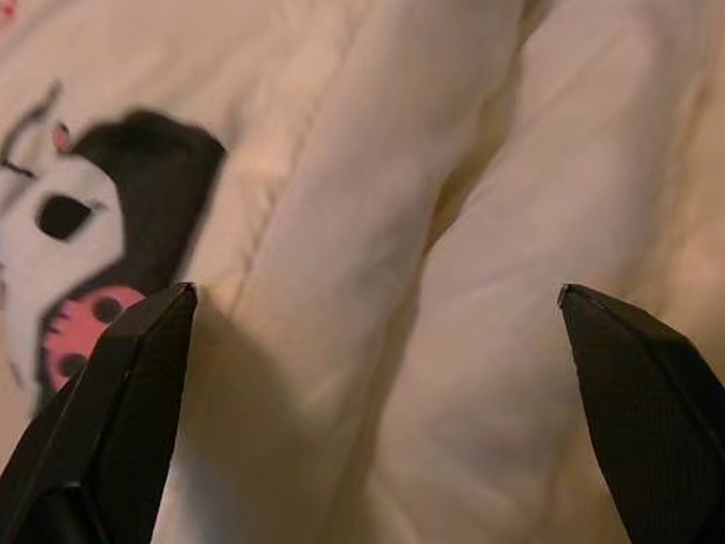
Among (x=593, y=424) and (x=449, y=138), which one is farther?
(x=449, y=138)

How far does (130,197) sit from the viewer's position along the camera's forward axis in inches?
6.94

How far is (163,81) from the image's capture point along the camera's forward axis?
19.8 cm

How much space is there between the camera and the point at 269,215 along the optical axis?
0.395ft

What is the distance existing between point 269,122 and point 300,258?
0.060 metres

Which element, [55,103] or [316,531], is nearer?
[316,531]

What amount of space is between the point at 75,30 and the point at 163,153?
99mm

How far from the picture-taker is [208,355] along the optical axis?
0.108m

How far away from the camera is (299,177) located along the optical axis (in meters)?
0.121

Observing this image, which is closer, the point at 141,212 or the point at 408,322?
the point at 408,322

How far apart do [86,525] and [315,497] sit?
5.0cm

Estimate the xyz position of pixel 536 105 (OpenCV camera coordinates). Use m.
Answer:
(0.046, -0.045, 0.158)

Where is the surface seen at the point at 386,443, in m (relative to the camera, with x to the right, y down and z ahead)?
(0.004, 0.032, 0.116)

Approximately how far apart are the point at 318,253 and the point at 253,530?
50 mm

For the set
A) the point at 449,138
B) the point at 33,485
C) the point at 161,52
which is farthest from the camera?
the point at 161,52

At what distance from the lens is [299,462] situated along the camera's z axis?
10.8cm

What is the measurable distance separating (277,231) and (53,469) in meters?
0.062

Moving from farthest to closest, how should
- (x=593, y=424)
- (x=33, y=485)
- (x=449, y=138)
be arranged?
(x=449, y=138), (x=593, y=424), (x=33, y=485)

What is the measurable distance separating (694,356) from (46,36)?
0.262 metres

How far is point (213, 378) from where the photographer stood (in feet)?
0.348

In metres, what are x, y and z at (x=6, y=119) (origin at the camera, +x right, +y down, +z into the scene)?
(-0.141, -0.060, 0.224)

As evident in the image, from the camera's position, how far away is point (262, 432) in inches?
4.16

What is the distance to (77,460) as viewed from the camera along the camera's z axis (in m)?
0.066
